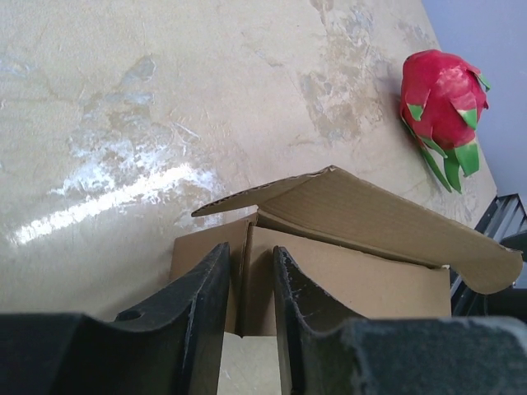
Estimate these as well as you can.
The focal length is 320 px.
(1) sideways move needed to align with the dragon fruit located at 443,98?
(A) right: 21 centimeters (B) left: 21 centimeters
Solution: A
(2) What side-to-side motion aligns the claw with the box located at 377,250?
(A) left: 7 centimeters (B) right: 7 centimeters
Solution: B
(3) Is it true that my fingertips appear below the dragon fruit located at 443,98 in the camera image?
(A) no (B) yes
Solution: B
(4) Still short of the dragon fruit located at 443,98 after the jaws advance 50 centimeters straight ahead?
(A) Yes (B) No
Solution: B
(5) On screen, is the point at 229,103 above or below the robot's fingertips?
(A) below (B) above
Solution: B
